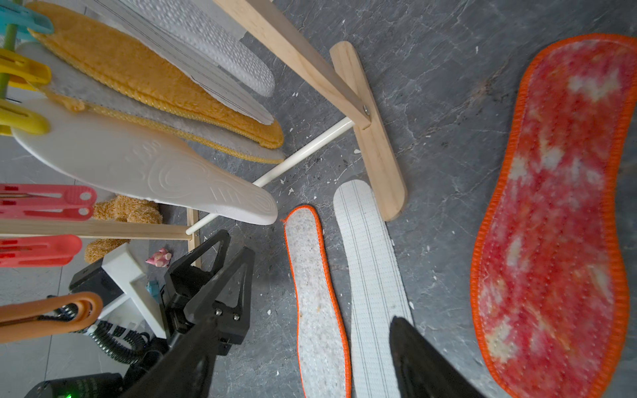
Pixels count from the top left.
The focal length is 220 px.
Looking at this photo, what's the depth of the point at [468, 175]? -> That's 199 mm.
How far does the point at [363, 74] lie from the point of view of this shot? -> 267 mm from the camera.
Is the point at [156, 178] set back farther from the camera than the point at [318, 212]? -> No.
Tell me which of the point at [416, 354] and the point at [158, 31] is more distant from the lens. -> Looks like the point at [158, 31].
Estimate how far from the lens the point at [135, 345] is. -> The camera is 206 mm from the point at [135, 345].
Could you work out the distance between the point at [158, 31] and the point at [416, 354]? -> About 303 mm, straight-line.
